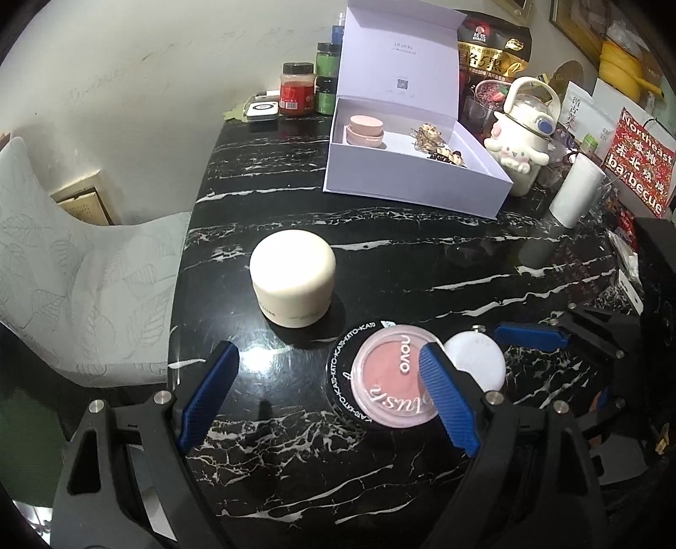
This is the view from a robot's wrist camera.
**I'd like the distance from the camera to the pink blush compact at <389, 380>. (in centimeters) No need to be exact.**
12 centimeters

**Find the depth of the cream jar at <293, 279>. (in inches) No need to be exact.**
6 inches

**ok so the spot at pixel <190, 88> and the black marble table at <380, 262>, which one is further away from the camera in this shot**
the spot at pixel <190, 88>

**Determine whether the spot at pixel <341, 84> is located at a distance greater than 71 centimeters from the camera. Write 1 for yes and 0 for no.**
0

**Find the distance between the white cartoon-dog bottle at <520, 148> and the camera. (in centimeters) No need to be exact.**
26 centimeters

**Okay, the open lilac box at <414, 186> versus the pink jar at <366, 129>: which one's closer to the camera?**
the open lilac box

